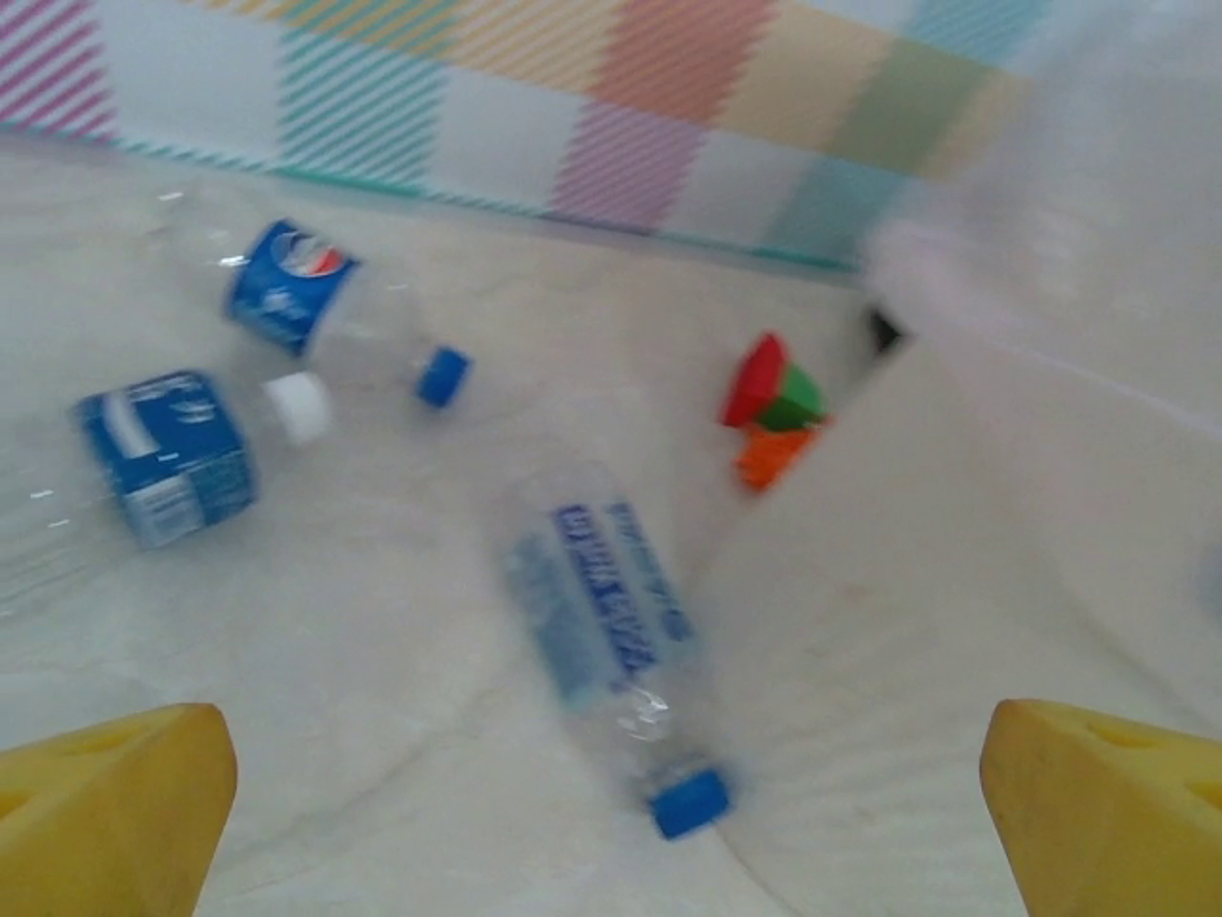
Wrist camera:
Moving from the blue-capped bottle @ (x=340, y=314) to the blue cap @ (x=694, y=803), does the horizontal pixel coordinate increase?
yes

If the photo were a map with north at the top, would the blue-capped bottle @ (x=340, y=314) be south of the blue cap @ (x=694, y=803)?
no

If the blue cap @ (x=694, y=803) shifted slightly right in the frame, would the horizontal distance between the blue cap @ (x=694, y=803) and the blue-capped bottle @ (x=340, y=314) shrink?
no

